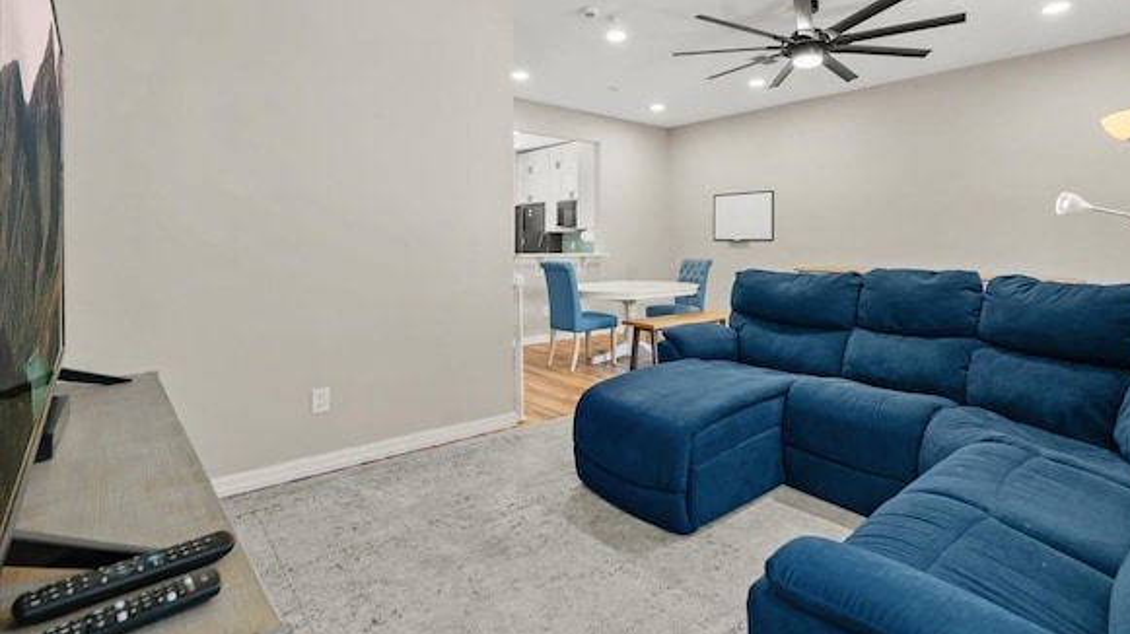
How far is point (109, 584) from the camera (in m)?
0.679
